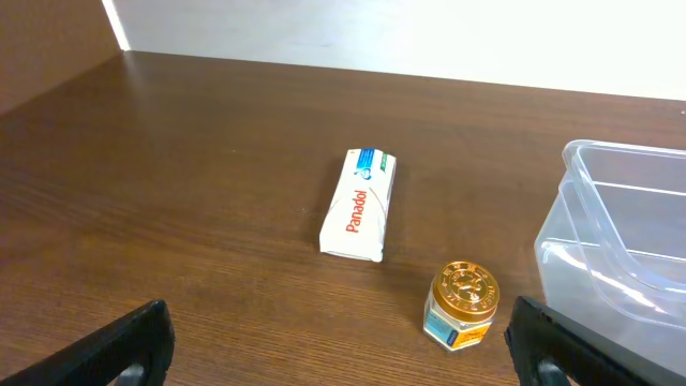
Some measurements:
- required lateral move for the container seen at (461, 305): right
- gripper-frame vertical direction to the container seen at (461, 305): down
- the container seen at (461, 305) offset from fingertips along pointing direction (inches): 3.4
